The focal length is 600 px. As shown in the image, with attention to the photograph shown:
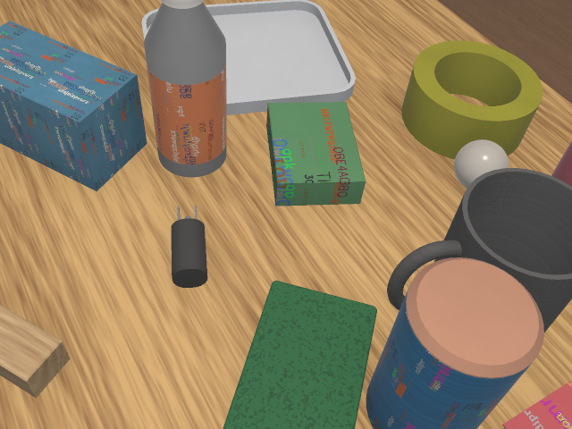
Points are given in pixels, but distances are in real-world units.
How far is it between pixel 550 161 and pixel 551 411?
25.0 cm

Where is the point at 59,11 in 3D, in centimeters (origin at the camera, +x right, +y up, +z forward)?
(-23.9, 21.4, 63.5)

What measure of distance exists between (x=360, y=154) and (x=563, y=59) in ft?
6.725

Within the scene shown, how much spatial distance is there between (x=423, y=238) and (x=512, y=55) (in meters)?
0.210

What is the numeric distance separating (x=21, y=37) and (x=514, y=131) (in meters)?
0.411

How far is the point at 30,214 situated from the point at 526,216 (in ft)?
1.176

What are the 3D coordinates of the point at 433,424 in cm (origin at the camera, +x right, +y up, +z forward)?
(7.7, -10.9, 31.6)

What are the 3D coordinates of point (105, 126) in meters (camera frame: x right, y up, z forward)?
(-0.135, 0.066, 0.452)

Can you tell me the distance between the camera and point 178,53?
16.07 inches

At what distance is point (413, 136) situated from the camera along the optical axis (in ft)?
1.793

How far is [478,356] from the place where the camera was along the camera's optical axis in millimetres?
272

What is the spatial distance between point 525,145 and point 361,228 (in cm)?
19.0

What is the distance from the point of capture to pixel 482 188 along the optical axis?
0.378 m

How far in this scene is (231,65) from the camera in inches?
23.25

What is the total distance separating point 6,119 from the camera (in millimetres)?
471

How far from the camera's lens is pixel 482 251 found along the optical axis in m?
0.335

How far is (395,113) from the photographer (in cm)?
56.6

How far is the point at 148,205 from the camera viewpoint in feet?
1.554
